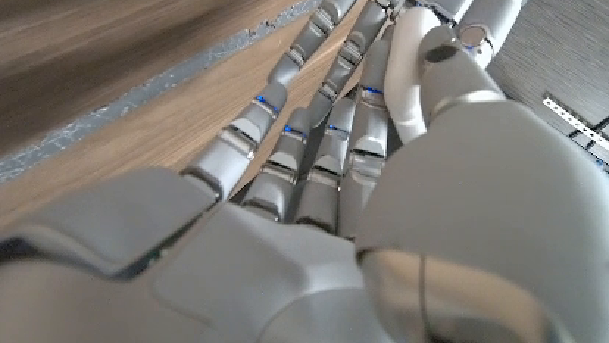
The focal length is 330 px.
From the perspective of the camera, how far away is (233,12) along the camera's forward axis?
28.9cm

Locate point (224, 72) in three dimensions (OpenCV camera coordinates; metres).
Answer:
(-0.077, -0.091, 0.330)

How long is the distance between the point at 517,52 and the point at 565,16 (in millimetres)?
242

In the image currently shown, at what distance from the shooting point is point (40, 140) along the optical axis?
22.2 centimetres

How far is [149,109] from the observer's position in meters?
0.28

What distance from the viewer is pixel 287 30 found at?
37.8 centimetres

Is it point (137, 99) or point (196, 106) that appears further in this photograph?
point (196, 106)

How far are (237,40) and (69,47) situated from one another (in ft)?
0.48

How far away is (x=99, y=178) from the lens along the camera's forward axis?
284 mm

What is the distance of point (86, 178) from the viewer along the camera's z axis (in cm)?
27.2

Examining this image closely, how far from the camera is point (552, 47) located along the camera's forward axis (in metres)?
1.43

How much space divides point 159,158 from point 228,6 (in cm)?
14.7

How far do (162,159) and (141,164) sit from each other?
0.92 inches

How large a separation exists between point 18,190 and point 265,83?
0.25 meters

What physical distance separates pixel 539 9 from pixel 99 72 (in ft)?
5.91

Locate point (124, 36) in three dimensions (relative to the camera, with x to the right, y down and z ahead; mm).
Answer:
(-116, -82, 223)

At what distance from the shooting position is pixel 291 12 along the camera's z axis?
0.36m

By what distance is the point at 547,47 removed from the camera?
143.9 centimetres

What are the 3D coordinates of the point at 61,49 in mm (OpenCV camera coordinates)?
(-135, -64, 198)
